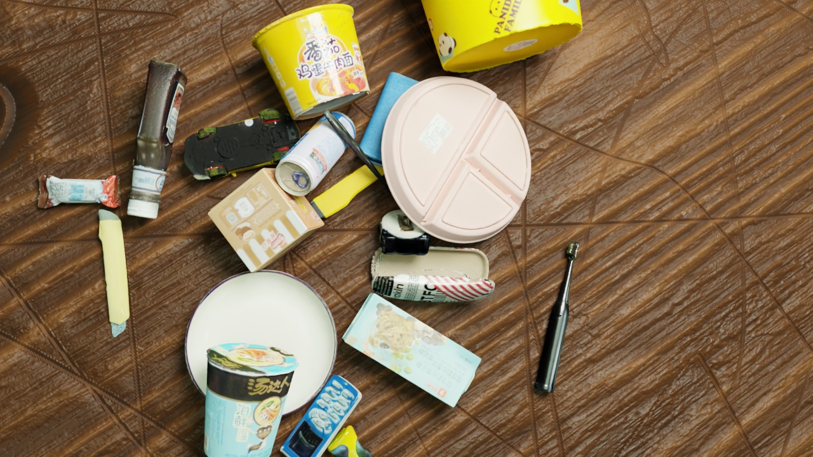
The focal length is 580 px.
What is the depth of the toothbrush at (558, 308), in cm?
81.5
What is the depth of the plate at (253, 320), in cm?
76.3
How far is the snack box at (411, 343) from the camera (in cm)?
77.7
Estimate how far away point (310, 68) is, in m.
0.70
